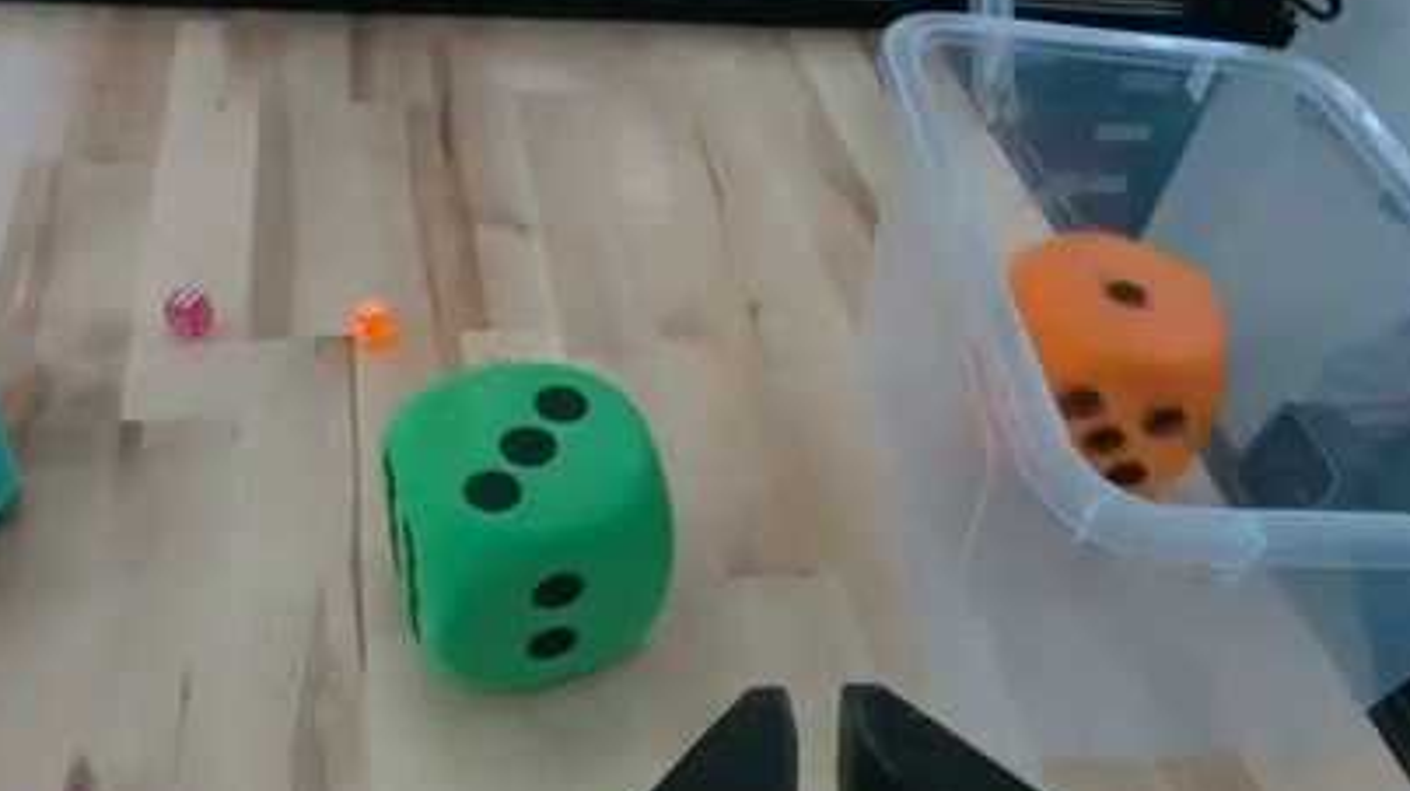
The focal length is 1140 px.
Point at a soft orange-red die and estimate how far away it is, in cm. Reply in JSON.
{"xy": [1121, 313], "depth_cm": 42.3}
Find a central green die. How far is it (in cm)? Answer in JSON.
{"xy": [533, 516], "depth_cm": 32.7}
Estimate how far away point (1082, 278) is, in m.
0.436
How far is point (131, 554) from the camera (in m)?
0.391
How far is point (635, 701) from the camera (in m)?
0.384
